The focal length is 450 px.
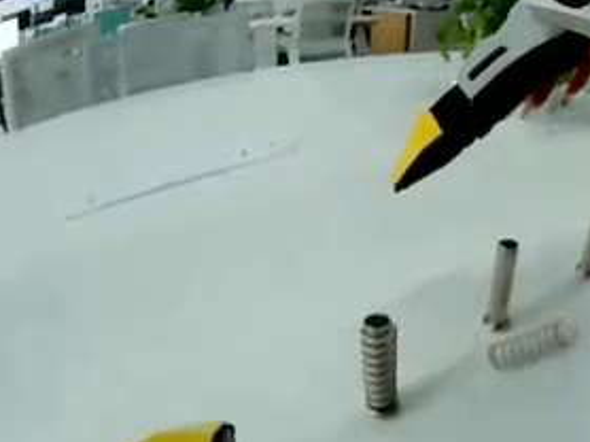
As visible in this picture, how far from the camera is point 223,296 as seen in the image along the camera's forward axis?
0.30 metres

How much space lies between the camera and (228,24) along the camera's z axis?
1050mm

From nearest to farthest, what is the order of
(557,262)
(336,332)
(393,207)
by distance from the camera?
(336,332), (557,262), (393,207)

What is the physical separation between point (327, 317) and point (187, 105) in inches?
25.70

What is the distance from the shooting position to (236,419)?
212 mm

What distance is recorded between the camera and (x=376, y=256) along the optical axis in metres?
0.32

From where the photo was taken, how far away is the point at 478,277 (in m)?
0.29

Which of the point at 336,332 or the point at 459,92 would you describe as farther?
the point at 336,332

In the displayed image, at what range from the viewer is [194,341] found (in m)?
0.27

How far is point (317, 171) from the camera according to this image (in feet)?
1.56

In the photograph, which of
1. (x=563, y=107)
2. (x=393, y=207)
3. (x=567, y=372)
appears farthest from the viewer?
(x=563, y=107)

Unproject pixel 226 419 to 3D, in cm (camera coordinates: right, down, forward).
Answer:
(-4.1, 9.7, 21.2)

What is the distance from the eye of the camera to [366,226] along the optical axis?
36.5 centimetres

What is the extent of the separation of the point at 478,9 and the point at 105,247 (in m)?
0.65

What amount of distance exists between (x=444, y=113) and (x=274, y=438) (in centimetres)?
18.9

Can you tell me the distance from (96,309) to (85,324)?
0.02 m

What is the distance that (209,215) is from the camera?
1.354 feet

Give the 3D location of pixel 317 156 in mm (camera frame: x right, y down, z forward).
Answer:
(24, -74, 515)

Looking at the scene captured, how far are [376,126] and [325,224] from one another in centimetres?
28.0

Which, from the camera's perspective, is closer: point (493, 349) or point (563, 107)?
point (493, 349)

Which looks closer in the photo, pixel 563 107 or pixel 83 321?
pixel 83 321

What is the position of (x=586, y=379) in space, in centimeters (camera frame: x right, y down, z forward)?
(15.0, 8.7, 19.1)

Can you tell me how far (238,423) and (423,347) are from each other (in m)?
0.11
